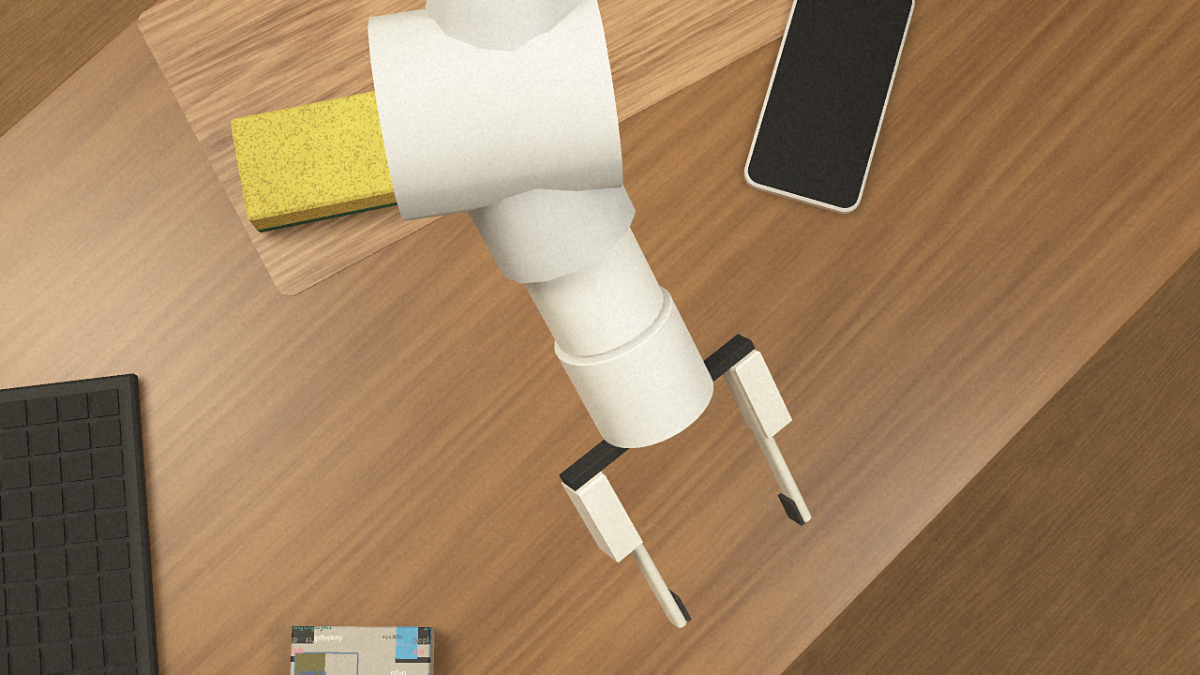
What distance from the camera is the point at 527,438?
998 millimetres

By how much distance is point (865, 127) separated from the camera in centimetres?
102.9

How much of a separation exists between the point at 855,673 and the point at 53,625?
35.31 inches

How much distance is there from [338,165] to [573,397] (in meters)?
0.208

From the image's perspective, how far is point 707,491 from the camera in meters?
0.993

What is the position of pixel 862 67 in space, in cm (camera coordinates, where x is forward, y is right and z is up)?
(103.7, 17.1, 17.7)

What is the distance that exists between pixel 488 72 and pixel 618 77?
42.9 centimetres

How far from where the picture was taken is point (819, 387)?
1.006 meters

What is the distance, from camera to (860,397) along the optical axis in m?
1.005

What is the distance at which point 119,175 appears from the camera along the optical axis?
3.377ft

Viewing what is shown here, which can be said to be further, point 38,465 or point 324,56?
point 324,56

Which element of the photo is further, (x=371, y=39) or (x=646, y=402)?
(x=646, y=402)

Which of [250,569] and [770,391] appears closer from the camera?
[770,391]

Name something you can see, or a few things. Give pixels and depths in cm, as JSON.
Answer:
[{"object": "sponge", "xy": [312, 162], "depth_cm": 99.7}]

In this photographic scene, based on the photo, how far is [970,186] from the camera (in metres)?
1.032

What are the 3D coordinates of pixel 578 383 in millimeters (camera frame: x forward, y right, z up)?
(719, -10, -21)

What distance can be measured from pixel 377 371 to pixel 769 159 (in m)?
0.286

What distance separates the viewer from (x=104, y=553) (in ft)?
3.170
